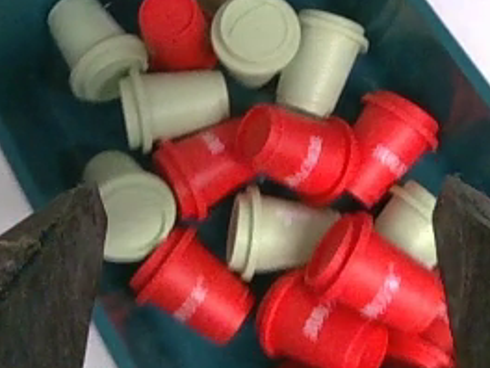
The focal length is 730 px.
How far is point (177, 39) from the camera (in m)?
0.297
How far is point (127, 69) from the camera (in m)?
0.313
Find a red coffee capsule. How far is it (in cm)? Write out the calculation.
Position in the image: (361, 270)
Opposite edges: (324, 238), (427, 328)
Apparent size = sqrt((427 - 324)^2 + (328 - 238)^2) = 137 px
Physical size: about 4.9 cm
Distance from the camera = focal length * physical size / apparent size = 730 * 4.9 / 137 = 26.1 cm
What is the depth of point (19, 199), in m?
0.321
